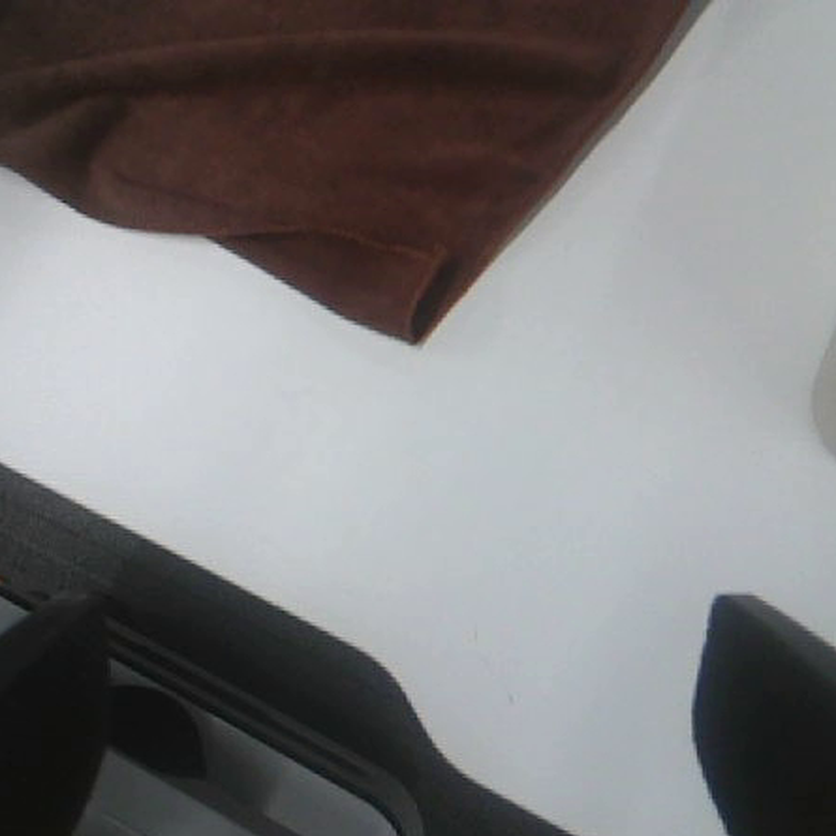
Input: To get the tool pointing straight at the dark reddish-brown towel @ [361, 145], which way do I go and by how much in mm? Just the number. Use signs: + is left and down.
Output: [12, -34]
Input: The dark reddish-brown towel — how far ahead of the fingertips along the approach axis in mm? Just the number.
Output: 356
